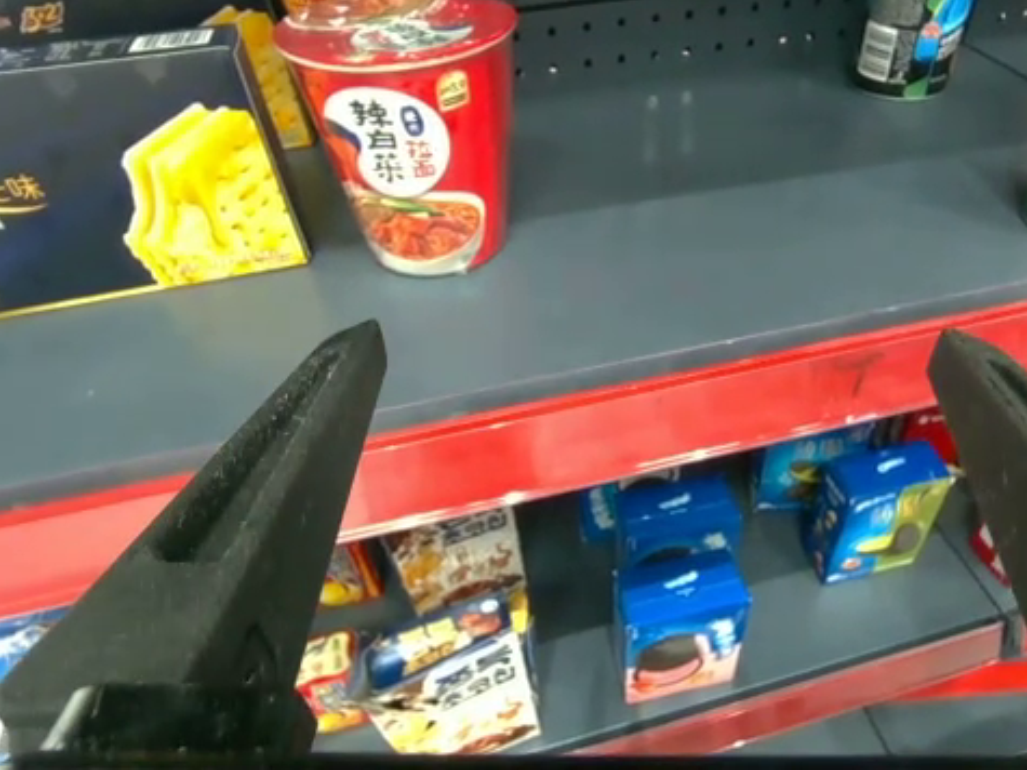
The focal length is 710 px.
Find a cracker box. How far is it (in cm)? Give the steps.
Position in the image: (94, 176)
Endpoints: (71, 42), (115, 297)
Size in pixels = √((115 − 71)² + (297 − 42)²) = 259 px
Real size ≈ 11.0 cm
Distance from the camera = focal length × real size / size in pixels = 710 × 11.0 / 259 = 30.2 cm
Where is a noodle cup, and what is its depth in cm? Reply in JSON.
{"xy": [403, 122], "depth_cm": 28.1}
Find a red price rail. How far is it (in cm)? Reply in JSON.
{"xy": [775, 392], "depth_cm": 30.3}
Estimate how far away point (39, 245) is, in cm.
31.0
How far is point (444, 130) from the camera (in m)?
0.288
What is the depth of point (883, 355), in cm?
30.8
